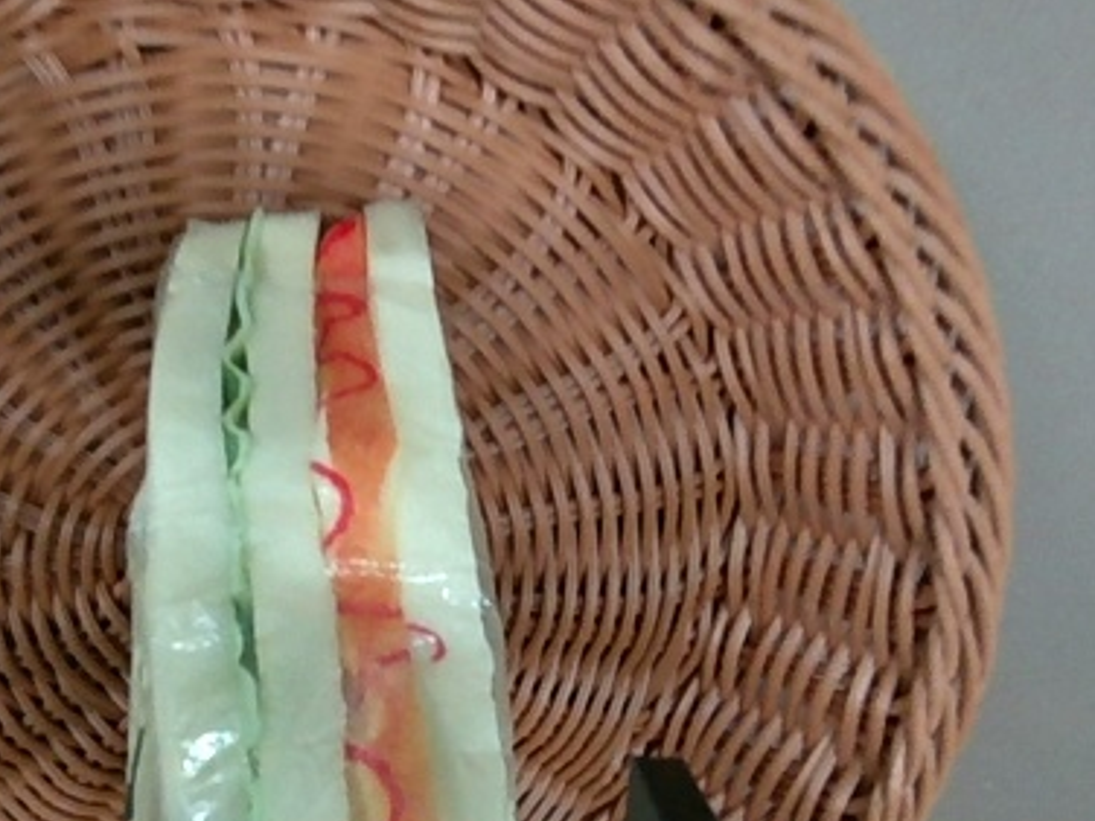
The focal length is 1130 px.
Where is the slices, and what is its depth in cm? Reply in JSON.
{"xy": [321, 688], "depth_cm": 15.7}
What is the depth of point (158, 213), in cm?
22.1
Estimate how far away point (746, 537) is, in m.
0.247
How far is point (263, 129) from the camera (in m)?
0.216
